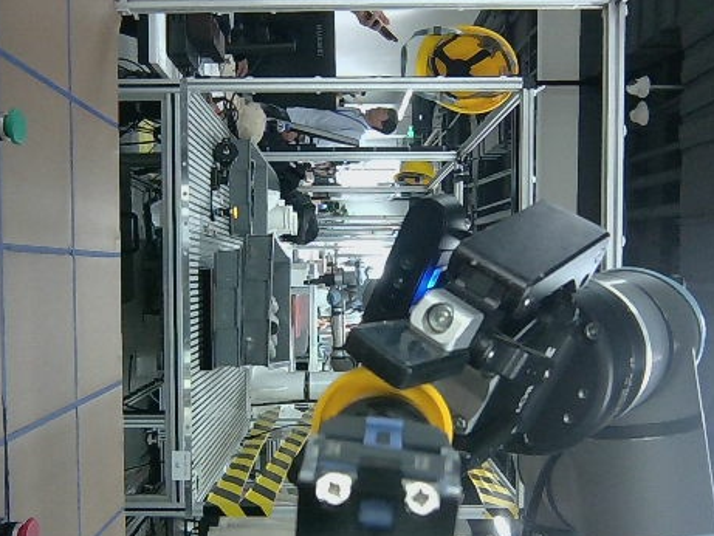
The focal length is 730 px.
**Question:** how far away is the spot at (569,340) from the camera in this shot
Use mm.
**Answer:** 354 millimetres or so.

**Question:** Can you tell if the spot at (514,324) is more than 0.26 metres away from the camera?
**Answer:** yes

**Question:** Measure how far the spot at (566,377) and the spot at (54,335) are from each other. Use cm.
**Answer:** Roughly 83.9 centimetres.

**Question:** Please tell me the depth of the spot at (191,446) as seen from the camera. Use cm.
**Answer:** The spot at (191,446) sits about 170.3 centimetres away.

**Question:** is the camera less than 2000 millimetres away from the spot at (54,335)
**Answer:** yes

